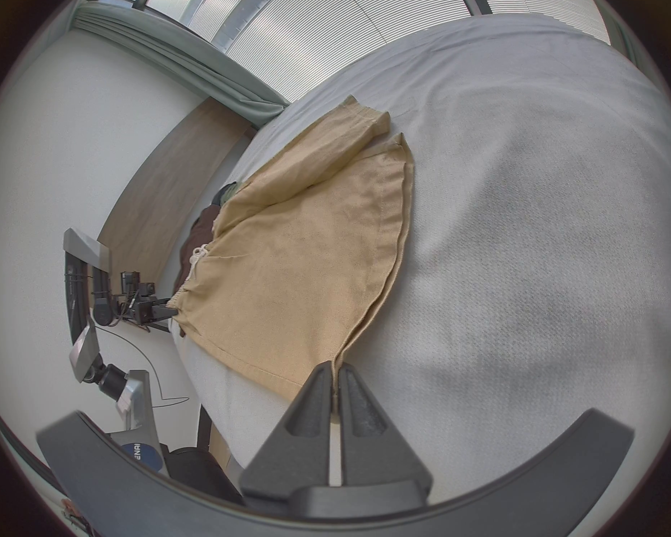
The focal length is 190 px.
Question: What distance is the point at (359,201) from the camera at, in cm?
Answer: It's about 16.5 cm away.

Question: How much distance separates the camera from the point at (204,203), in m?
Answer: Looks like 0.905 m.

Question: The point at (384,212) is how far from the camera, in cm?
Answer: Maybe 14.0 cm.

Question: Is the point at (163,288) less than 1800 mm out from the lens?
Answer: yes

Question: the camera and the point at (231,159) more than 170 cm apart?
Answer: no

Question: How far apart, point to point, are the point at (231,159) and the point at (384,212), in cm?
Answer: 132.3 cm

